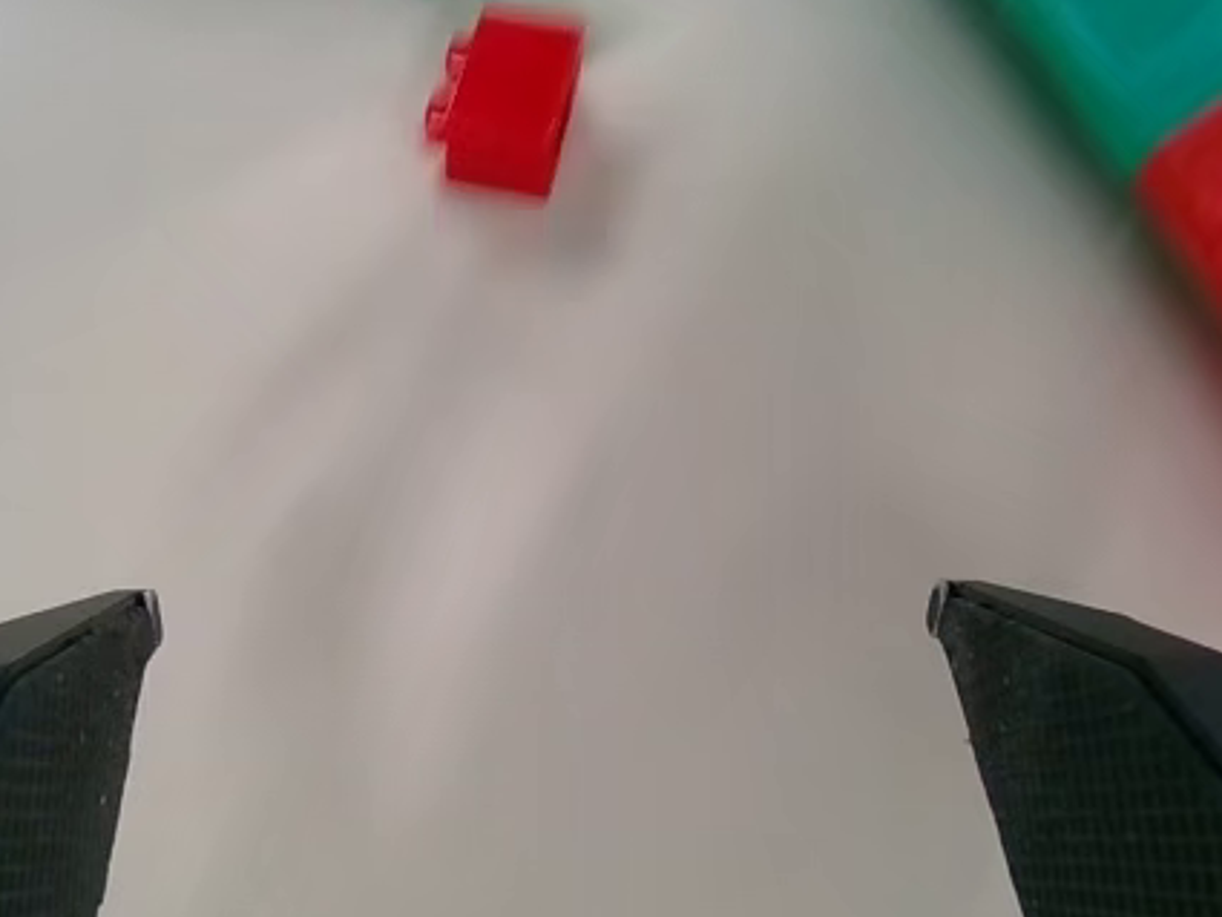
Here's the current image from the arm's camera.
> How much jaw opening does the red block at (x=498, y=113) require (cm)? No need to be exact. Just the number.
2
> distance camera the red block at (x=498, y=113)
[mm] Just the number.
181
